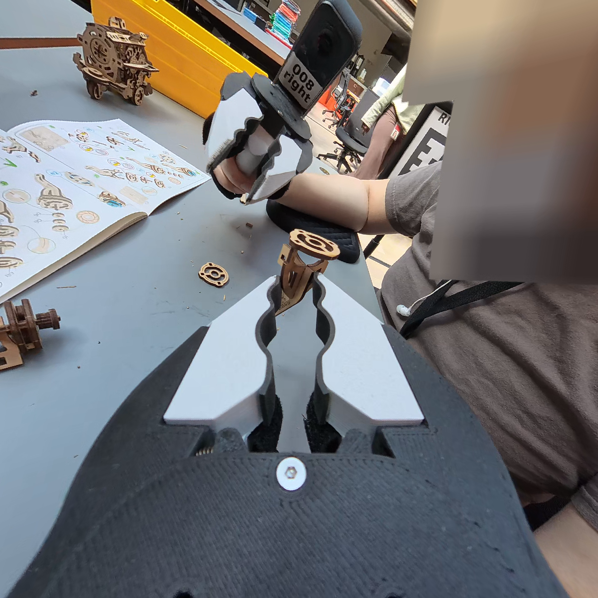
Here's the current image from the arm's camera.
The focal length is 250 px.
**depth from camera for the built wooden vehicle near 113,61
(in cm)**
~33.7 centimeters.

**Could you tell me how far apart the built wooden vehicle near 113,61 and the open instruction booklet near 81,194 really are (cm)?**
~26.1 centimeters.

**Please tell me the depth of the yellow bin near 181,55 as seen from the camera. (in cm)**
~43.5 centimeters.

